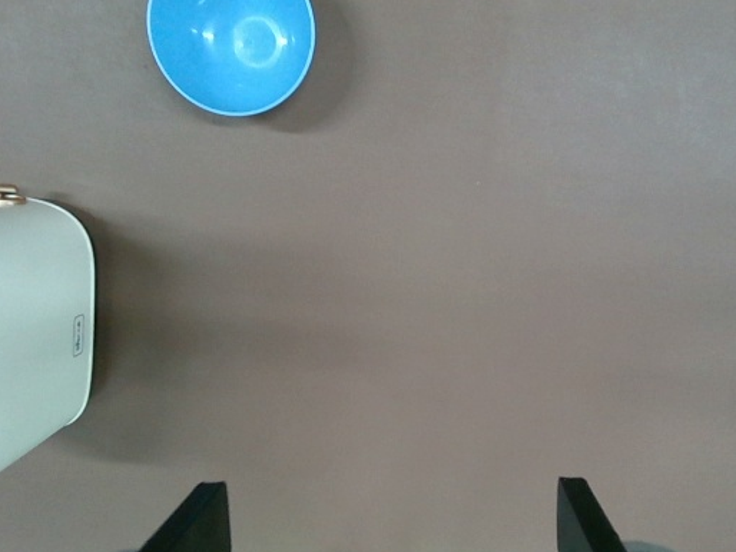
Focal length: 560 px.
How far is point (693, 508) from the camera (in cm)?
61.7
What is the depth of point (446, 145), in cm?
52.0
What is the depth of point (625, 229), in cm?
54.1
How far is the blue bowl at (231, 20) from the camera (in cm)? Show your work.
Real size ≈ 13.4 cm
Opposite edges: (148, 26), (314, 26)
Size in pixels = 314 - 148 = 166 px
Distance = focal length · real size / size in pixels = 560 · 13.4 / 166 = 45.2 cm
